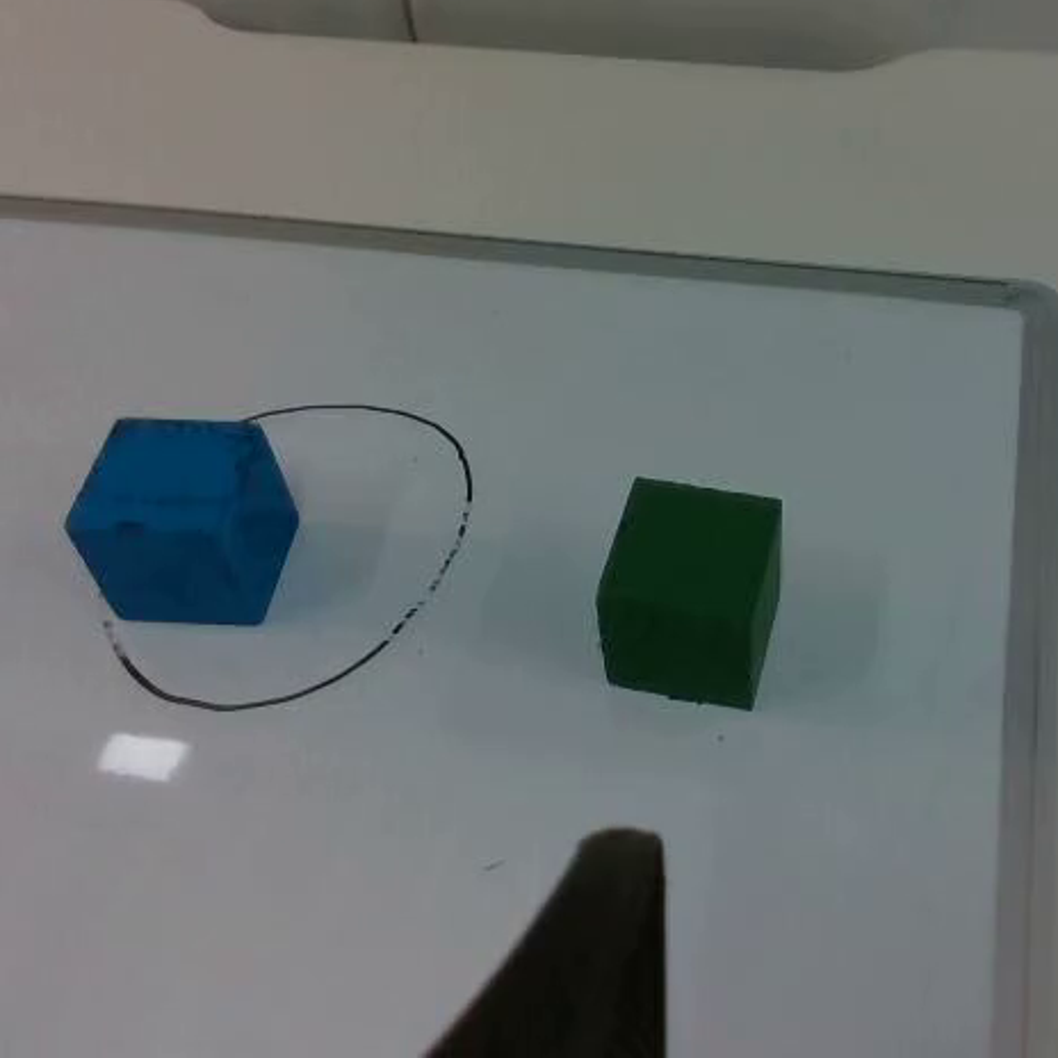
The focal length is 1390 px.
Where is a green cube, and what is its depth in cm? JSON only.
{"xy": [694, 591], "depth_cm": 40.5}
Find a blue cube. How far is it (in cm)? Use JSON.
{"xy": [188, 518], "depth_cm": 43.0}
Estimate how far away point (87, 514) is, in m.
0.432
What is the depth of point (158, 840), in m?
0.414
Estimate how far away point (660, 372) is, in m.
0.545
